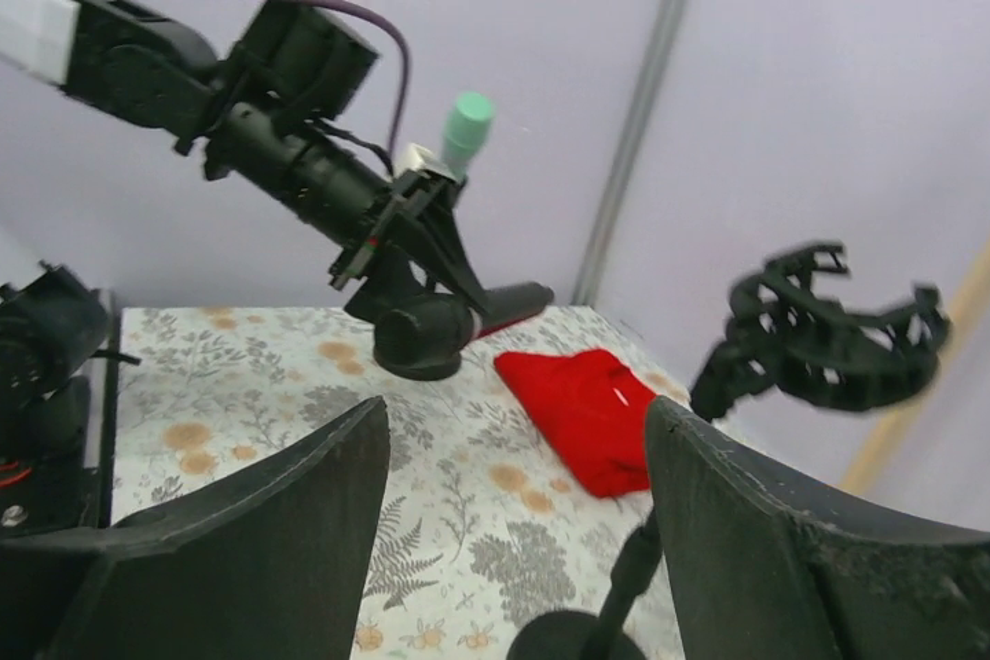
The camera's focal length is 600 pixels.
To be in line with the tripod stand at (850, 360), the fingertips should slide 15.2 centimetres right.
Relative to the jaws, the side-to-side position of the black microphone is 5.4 centimetres left.
